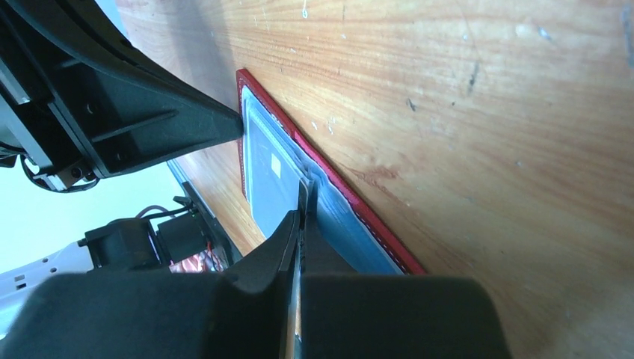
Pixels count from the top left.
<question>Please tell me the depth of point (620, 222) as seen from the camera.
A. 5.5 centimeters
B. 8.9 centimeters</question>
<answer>A.</answer>
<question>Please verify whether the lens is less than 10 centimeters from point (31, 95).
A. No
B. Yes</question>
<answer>A.</answer>
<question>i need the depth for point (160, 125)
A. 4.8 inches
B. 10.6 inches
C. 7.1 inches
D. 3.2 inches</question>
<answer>C.</answer>
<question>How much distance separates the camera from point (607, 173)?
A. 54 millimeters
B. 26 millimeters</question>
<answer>A.</answer>
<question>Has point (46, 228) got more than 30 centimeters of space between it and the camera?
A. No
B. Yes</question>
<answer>B.</answer>
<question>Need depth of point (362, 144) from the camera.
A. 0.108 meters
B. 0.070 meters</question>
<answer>A.</answer>
